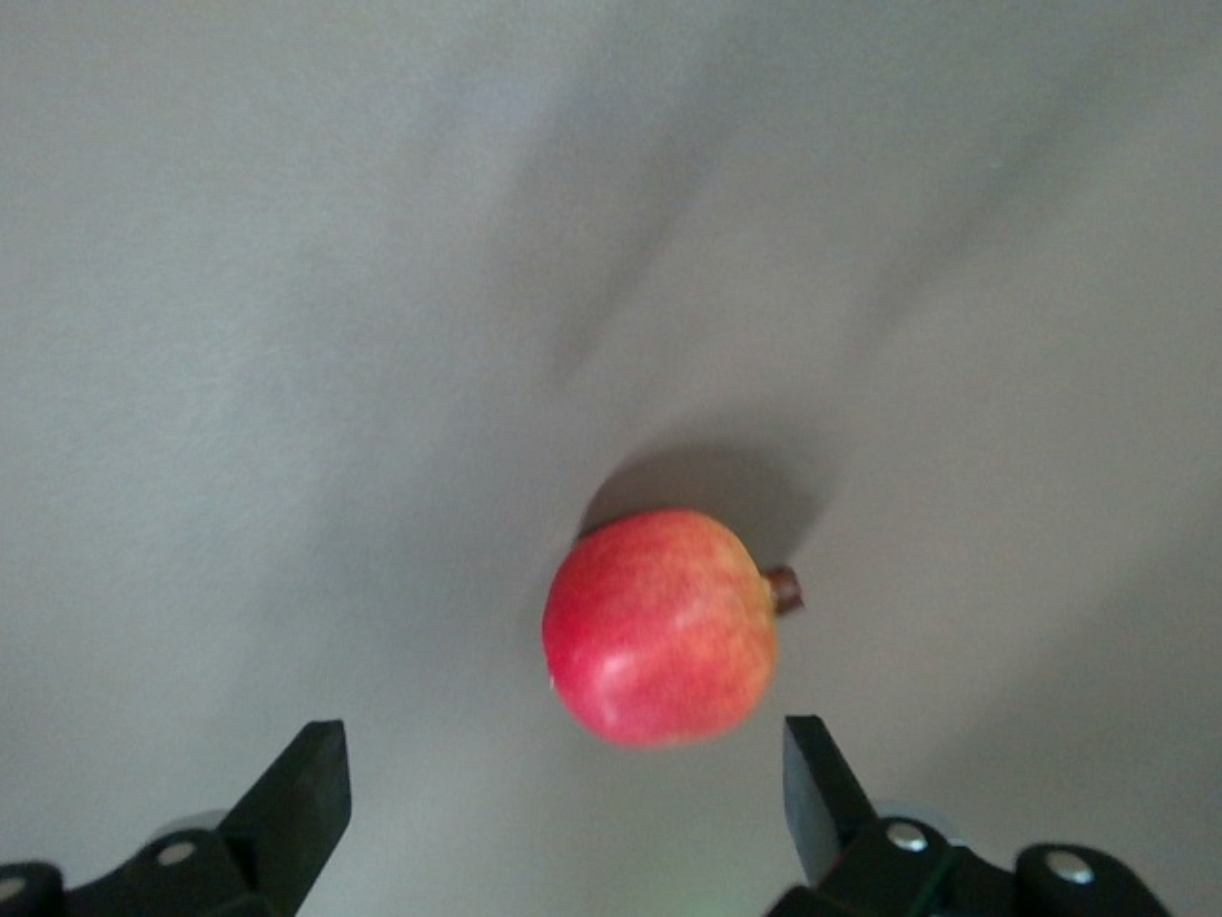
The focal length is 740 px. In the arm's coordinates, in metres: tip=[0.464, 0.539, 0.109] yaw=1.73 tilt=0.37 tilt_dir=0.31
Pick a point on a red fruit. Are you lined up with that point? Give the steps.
Red fruit: at (659, 616)
Spot straight below the gripper: (563, 489)
Gap right in the image ≈ 0.028 m
Gap up in the image ≈ -0.010 m
Image right, in the arm's axes = (cos(yaw), sin(yaw)) = (cos(1.73), sin(1.73)) = (-0.159, 0.987)
Image up, in the arm's axes = (-sin(yaw), cos(yaw)) = (-0.987, -0.159)
Move = gap right · image right + gap up · image up = 0.028 · (-0.159, 0.987) + (-0.010) · (-0.987, -0.159) = (0.005, 0.029) m
New position = tip + move = (0.464, 0.539) + (0.005, 0.029) = (0.469, 0.568) m
Distance to move = √(0.005² + 0.029²) = 0.029 m
Lined up (within 0.02 m)? 0.029 ≥ 0.02, so no
